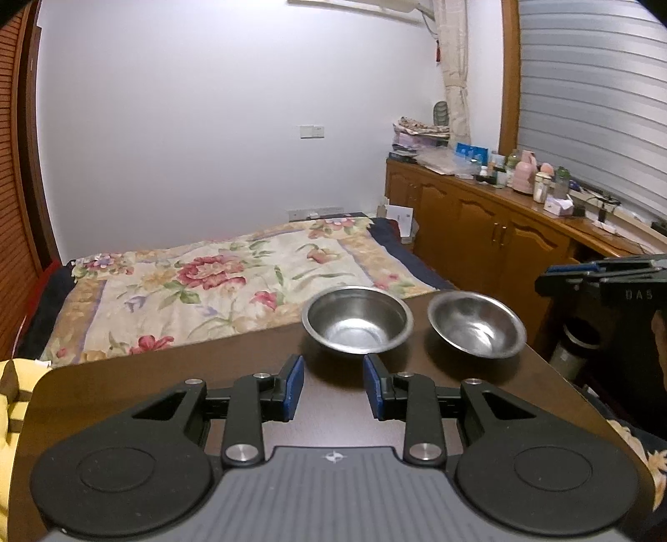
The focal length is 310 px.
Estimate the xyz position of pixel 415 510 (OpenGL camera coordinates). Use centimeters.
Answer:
(1.4, -3.9, -4.3)

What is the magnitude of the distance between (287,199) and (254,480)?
7.046ft

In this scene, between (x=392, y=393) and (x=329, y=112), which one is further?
(x=329, y=112)

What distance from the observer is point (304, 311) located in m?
0.36

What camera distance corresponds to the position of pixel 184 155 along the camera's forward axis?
5.428 ft

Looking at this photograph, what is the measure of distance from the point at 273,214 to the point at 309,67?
1.06 m

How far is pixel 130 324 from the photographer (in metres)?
0.78

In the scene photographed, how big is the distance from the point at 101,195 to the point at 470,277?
234.4 centimetres

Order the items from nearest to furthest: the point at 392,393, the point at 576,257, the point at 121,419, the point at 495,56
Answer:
the point at 121,419 < the point at 392,393 < the point at 576,257 < the point at 495,56

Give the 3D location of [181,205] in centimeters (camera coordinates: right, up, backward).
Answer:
(-102.6, 55.6, -180.4)

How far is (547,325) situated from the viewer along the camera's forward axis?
119.0 centimetres

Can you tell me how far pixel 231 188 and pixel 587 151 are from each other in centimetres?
216.0

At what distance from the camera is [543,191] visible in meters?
1.21

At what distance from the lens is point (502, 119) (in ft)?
4.91

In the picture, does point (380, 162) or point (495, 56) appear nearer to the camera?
point (495, 56)

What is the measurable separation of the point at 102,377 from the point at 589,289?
1.707 ft

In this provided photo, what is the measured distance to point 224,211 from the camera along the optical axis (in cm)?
194.4

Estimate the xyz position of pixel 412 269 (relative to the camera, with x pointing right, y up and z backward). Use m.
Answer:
(0.278, 0.076, -1.132)

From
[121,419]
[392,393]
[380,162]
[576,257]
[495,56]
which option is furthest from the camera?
[380,162]

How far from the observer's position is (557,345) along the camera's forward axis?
1263 millimetres

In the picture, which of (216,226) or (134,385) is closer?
(134,385)

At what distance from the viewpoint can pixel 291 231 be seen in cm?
138.1

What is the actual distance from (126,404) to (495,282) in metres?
1.55
